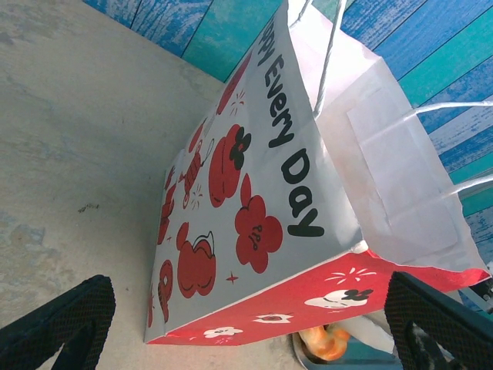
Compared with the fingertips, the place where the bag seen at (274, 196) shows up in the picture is higher.
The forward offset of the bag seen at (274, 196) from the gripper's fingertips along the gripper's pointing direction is 6.4 cm.
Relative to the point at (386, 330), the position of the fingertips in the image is higher.
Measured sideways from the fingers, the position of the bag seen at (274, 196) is 1.3 cm to the right.
